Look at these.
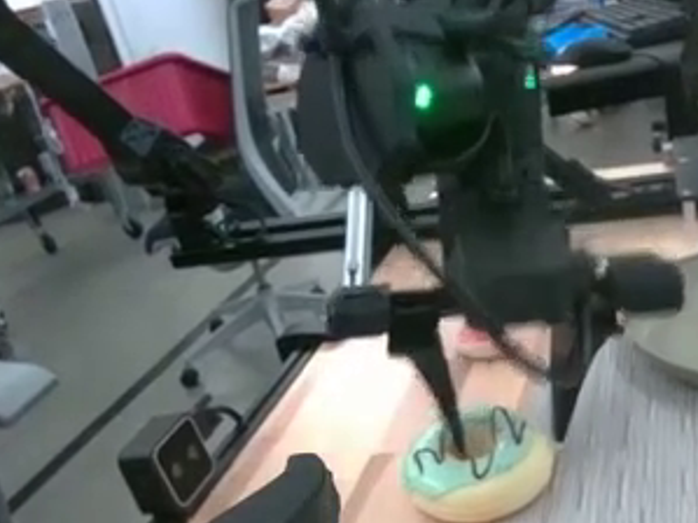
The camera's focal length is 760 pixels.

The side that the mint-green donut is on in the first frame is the right.
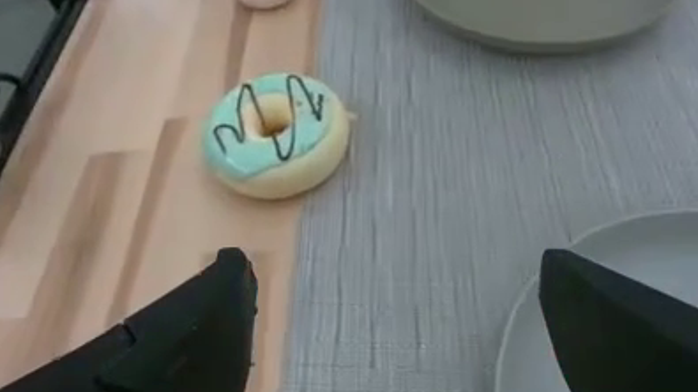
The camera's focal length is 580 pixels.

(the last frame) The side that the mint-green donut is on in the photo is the left.
